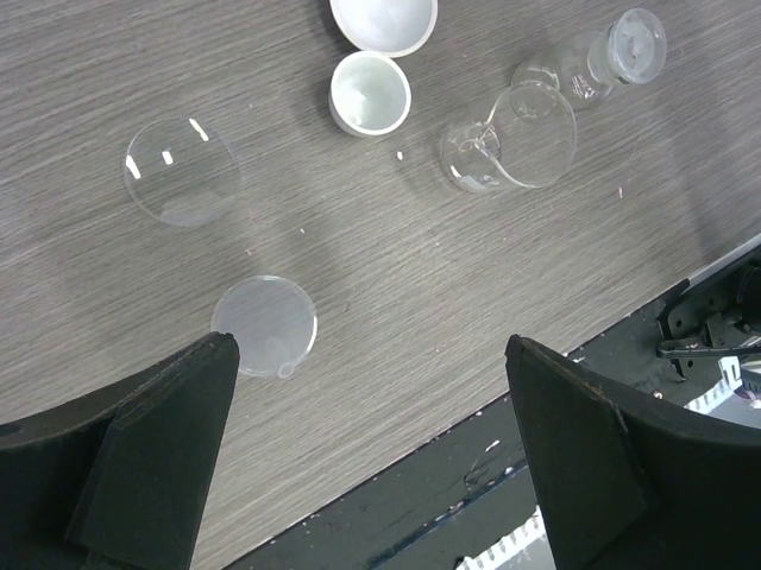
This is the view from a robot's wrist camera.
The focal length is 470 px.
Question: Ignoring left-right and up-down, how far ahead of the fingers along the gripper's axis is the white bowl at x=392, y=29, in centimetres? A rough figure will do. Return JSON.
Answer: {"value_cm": 21}

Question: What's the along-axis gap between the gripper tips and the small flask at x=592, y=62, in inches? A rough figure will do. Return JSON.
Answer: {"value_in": 7}

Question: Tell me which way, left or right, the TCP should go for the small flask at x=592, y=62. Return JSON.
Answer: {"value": "right"}

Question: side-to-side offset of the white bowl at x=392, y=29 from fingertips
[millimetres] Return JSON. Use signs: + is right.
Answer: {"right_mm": 12}

